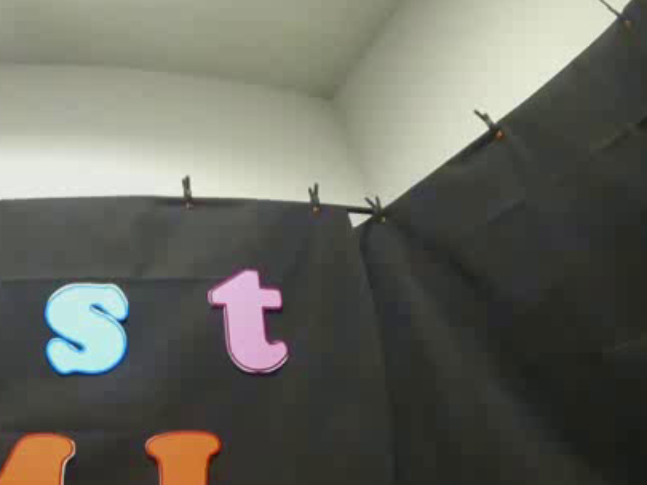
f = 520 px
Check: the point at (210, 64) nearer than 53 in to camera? No
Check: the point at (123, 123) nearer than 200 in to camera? Yes
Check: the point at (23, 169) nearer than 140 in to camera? Yes
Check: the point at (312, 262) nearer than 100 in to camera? Yes
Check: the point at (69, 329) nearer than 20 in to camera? No
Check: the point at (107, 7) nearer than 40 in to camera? No
